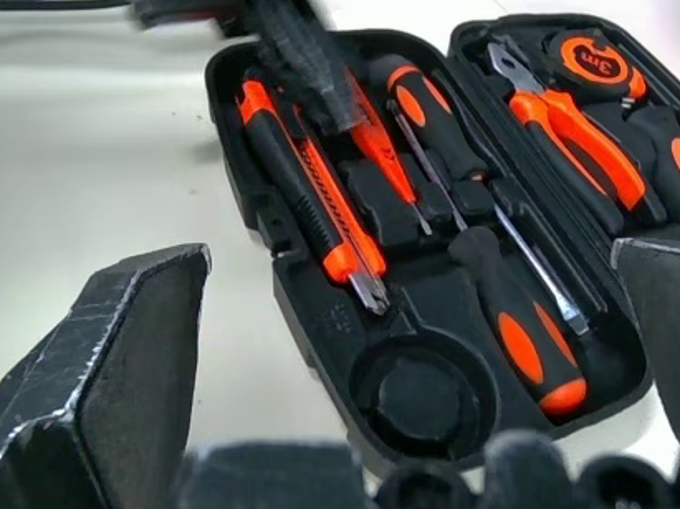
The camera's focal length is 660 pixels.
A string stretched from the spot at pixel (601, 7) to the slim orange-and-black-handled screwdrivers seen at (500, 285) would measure thirteen inches.
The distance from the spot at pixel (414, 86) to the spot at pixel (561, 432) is eight inches.
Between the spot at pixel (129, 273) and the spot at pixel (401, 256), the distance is nine inches.
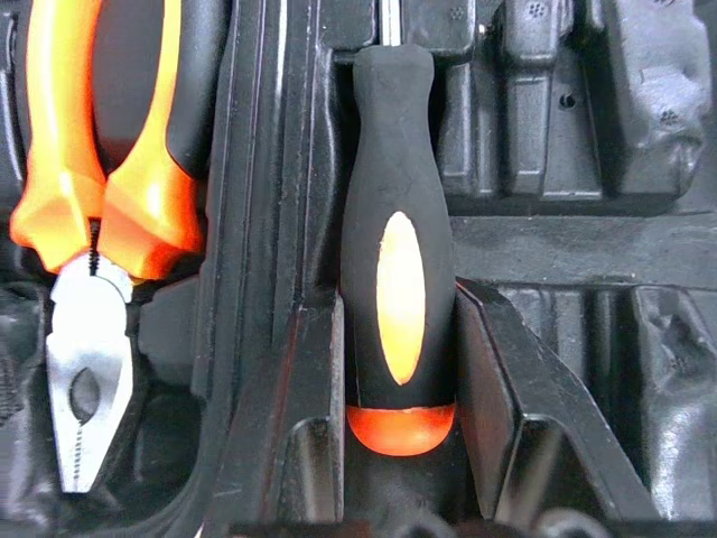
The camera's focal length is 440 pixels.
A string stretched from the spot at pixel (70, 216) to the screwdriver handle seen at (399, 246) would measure three inches.
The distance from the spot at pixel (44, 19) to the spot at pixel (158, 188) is two inches.
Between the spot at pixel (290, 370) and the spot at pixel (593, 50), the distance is four inches.
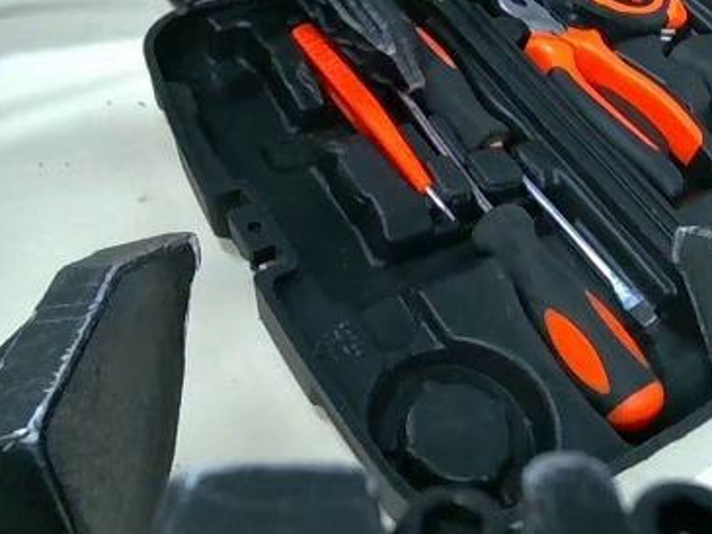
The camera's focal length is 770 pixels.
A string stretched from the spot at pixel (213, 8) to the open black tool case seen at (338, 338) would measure six inches.
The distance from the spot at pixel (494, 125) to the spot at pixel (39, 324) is ten inches.
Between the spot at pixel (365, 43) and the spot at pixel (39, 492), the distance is ten inches.
